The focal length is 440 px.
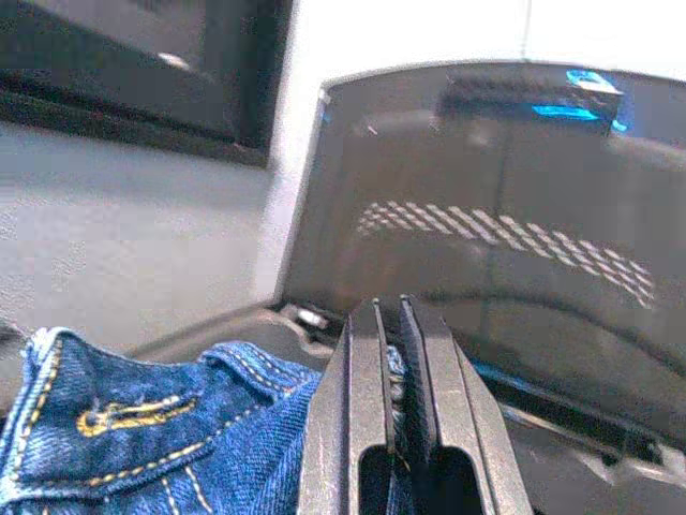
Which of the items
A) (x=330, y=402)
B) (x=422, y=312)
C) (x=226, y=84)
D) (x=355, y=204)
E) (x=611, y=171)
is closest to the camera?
(x=330, y=402)

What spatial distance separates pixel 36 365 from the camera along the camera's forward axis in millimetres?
103

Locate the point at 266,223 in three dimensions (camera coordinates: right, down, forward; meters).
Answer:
(-0.125, -0.044, 0.707)

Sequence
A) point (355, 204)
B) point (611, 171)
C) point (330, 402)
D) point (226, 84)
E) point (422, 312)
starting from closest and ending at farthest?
point (330, 402) → point (422, 312) → point (611, 171) → point (355, 204) → point (226, 84)

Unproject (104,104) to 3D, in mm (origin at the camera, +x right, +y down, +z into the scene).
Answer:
(-254, -155, 458)

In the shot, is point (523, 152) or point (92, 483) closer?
point (92, 483)

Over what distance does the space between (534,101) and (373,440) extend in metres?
0.387

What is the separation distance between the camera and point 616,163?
35.4cm

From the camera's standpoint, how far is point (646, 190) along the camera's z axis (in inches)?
13.54

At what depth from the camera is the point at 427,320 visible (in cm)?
9.2

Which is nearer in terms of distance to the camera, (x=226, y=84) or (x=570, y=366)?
(x=570, y=366)

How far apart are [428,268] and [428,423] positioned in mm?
374

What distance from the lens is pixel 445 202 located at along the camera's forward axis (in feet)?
1.404

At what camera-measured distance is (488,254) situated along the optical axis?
40.8cm

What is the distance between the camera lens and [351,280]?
47.8 centimetres

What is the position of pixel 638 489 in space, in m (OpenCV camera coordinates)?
(0.205, 0.166, 0.300)

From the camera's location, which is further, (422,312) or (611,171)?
(611,171)

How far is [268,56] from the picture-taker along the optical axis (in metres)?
0.645

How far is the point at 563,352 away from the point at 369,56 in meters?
0.451

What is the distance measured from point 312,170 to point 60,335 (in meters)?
0.403

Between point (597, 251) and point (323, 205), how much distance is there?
10.84 inches

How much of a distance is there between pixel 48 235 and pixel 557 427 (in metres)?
0.502

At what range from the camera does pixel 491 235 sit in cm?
40.6
